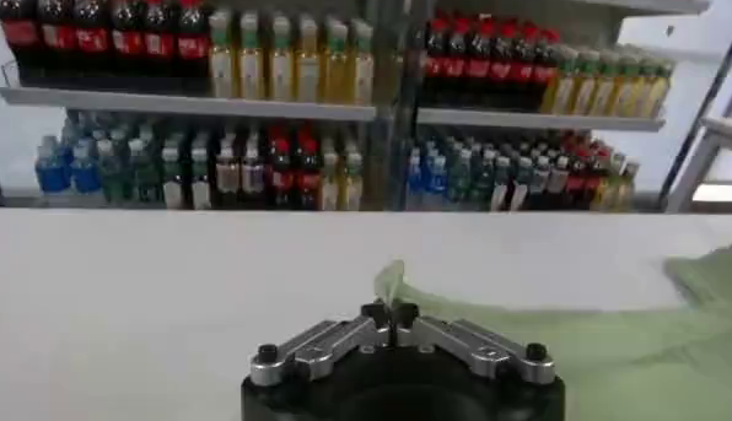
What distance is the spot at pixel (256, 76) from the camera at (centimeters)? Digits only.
103.7
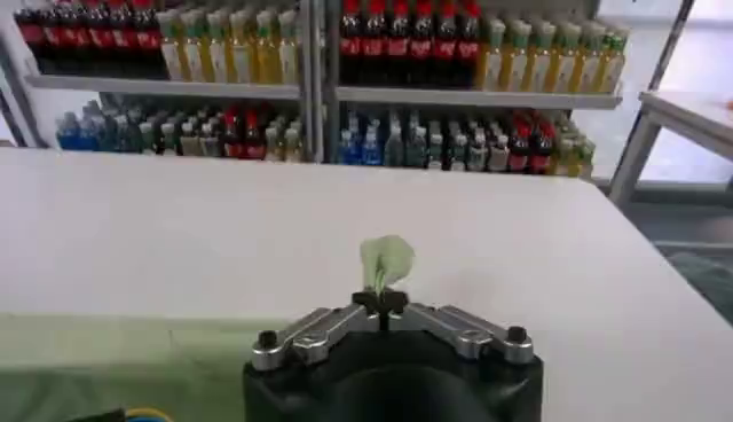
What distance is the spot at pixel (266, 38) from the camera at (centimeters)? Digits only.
114.9
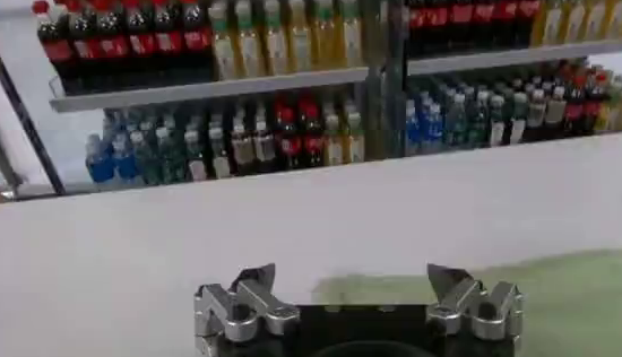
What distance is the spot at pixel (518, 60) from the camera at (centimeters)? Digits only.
112.6
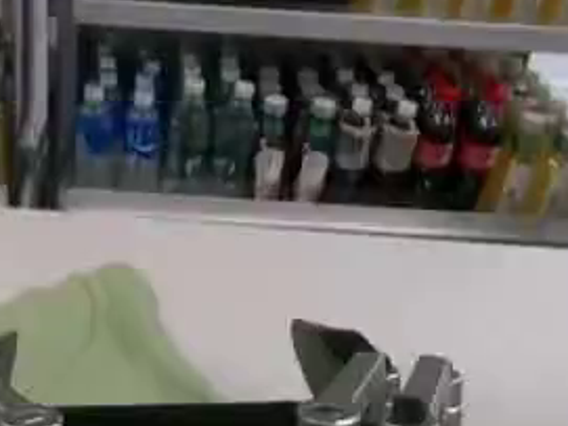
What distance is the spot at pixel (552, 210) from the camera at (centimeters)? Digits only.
134.2
